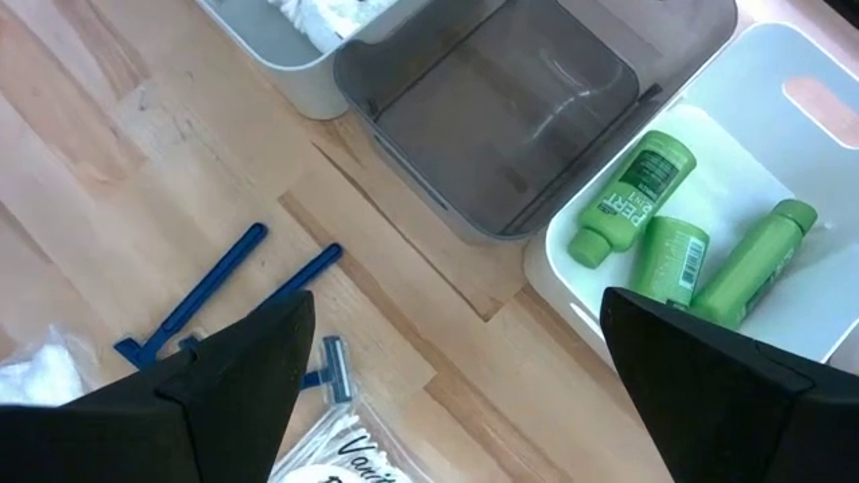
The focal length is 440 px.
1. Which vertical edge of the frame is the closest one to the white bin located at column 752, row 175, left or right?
Right.
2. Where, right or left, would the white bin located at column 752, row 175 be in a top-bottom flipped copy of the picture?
Right.
